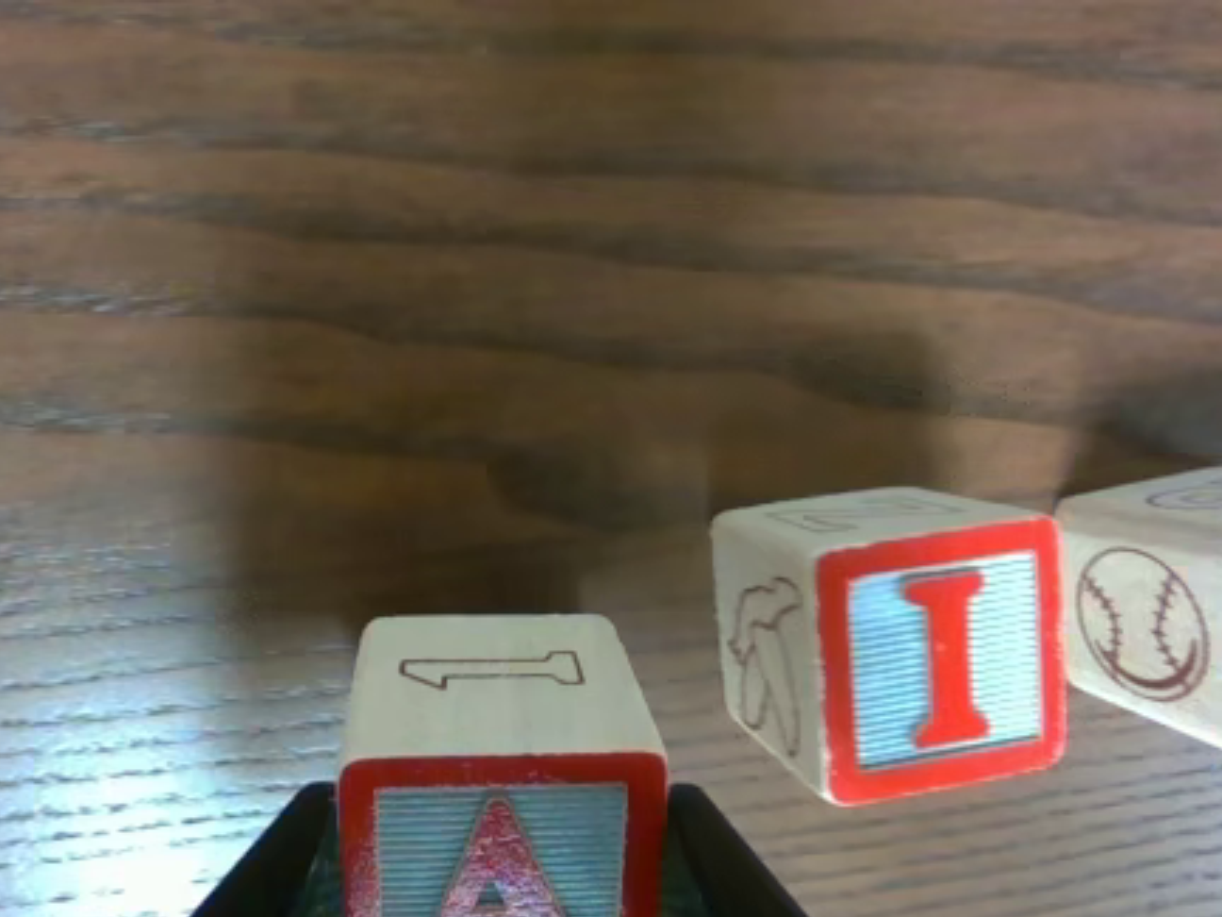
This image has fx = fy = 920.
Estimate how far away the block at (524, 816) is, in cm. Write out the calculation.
Physical size ≈ 2.7 cm
Edge pixels: (341, 819), (663, 814)
Size in pixels = √((663 - 341)² + (819 - 814)²) = 322 px
Distance = focal length · physical size / size in pixels = 920 · 2.7 / 322 = 7.7 cm
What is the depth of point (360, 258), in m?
0.117
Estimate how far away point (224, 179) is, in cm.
11.3
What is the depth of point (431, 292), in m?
0.118
